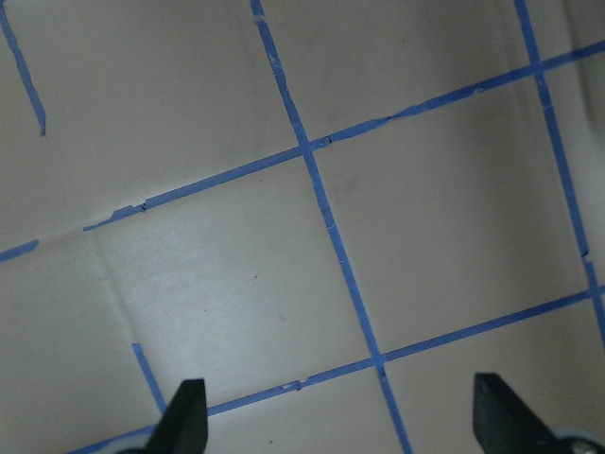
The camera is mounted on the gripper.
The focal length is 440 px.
Q: Give me the depth of the surface at (139, 121). (Unit: centimeters)
A: 44.3 centimeters from the camera.
Q: how far between the surface at (139, 121) and the surface at (480, 359)
(Unit: centimeters)
A: Looks like 43.9 centimeters.
Q: Does the surface at (256, 183) lie beyond 70 centimeters of the camera? Answer yes or no.
A: No.
